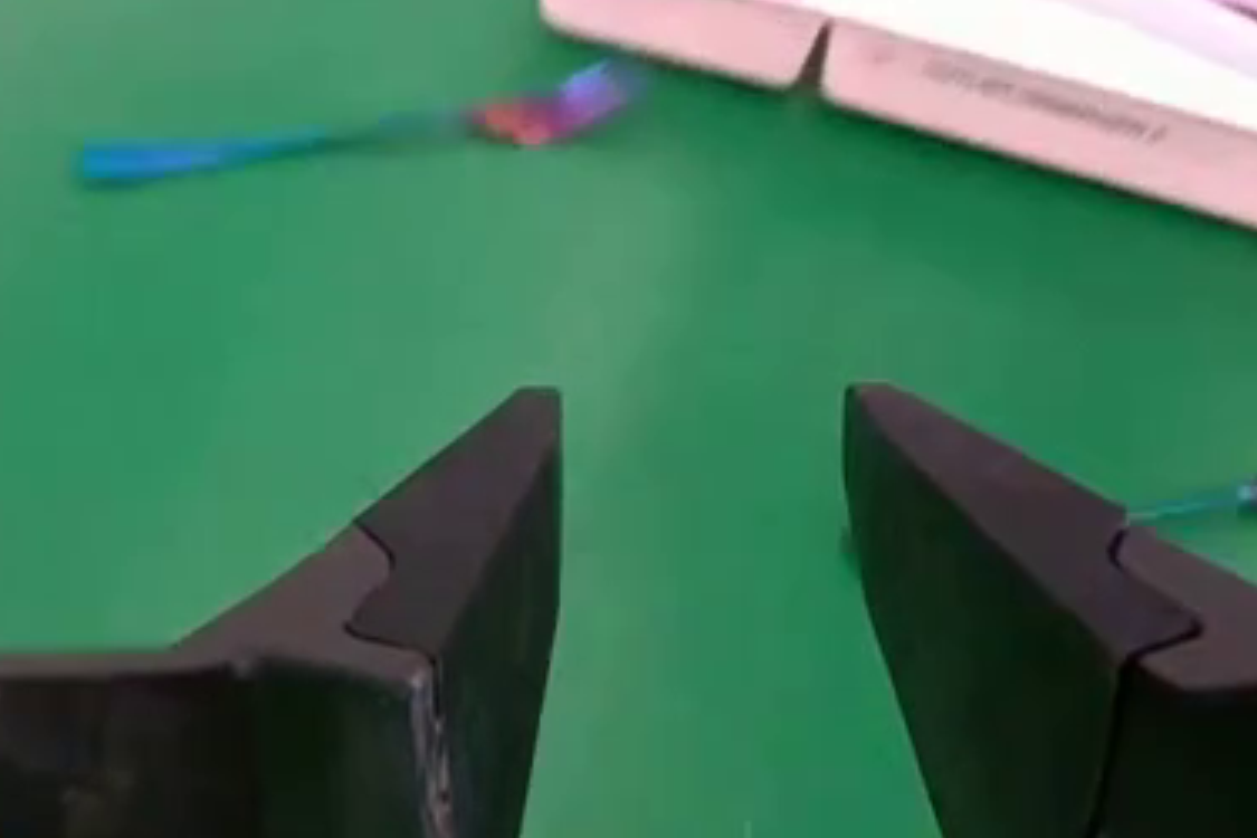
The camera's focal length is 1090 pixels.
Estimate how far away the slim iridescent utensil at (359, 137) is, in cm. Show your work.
Real size ≈ 20.3 cm
Edge pixels: (83, 183), (633, 93)
Size in the image = sqrt((633 - 83)^2 + (183 - 93)^2) = 557 px
Distance from the camera = focal length * real size / size in the image = 1090 * 20.3 / 557 = 39.7 cm
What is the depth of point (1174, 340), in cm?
38.3
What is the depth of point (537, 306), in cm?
35.0
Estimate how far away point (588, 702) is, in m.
0.263
